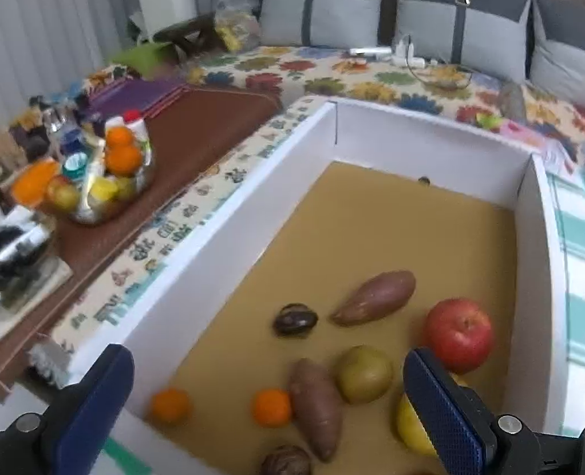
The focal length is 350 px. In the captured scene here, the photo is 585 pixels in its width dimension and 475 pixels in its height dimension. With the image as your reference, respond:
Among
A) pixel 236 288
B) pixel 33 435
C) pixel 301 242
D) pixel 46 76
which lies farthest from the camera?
pixel 46 76

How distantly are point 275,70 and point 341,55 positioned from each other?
0.29m

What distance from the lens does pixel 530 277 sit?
301 mm

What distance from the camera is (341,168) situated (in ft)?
1.72

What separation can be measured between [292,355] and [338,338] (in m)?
0.05

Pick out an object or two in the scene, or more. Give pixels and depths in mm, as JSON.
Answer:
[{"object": "green-brown fruit", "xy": [364, 375], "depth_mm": 257}, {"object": "brown side table", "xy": [178, 141], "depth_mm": 788}, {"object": "white box", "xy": [213, 238], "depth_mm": 302}, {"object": "red apple", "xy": [459, 333], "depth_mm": 259}]

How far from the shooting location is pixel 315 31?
127.8 cm

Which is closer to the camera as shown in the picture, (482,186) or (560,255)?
(560,255)

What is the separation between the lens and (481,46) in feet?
3.41

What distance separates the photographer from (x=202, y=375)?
300mm

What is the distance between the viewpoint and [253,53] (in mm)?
1322

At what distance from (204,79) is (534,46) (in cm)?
128.9

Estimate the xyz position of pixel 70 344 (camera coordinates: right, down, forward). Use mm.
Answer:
(-249, 120, 328)

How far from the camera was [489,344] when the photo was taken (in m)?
0.26

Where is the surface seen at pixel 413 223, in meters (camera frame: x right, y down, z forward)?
(0.154, -0.018, 0.431)

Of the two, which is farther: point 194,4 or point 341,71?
point 194,4

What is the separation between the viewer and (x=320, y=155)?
48.8 centimetres

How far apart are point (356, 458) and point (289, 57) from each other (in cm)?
131.8
